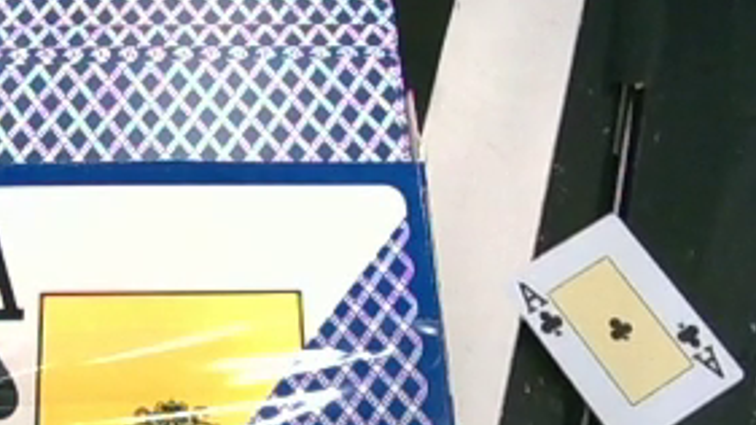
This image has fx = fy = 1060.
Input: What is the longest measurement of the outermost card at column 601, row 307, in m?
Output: 0.087m
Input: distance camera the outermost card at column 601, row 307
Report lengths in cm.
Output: 44.4cm
